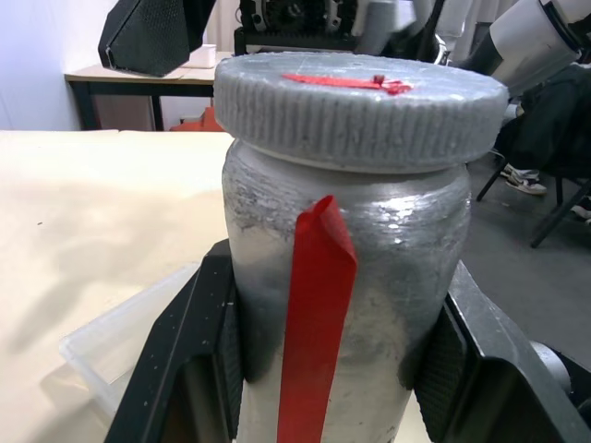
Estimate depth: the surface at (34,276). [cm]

Estimated at 33 cm.

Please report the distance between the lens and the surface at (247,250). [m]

Roughly 0.06 m.

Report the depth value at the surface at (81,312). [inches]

Somewhere near 12 in.

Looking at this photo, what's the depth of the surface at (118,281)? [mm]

Looks like 331 mm.

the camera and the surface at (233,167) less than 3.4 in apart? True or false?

true

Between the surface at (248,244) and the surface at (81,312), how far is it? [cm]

Straight line: 29 cm.

